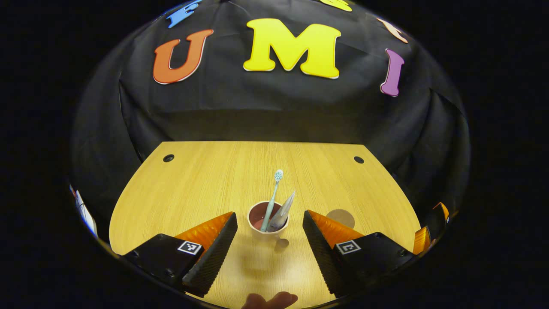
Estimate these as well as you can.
Compare the depth of pixel (333, 213) and pixel (179, 231). Which is farther?
pixel (333, 213)
distance from camera to pixel (337, 247)?
0.064m
Looking at this photo, would you say pixel (243, 95) is nearer to the camera than pixel (337, 204)?
no
